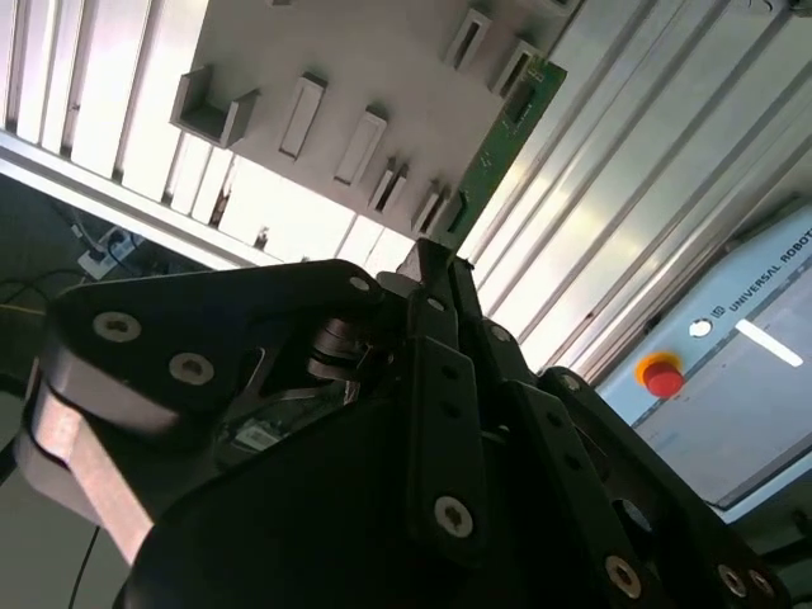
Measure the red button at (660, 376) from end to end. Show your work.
Real size ≈ 3.1 cm
Edge pixels: (649, 365), (677, 393)
Apparent size = √((677 - 649)² + (393 - 365)²) = 40 px
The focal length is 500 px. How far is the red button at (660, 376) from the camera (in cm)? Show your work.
Distance from the camera = focal length · real size / apparent size = 500 · 3.1 / 40 = 38.8 cm
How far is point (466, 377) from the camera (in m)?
0.098
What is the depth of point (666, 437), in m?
0.465
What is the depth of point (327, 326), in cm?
11.0
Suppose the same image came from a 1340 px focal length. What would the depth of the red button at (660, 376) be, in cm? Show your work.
Distance from the camera = focal length · real size / apparent size = 1340 · 3.1 / 40 = 103.8 cm
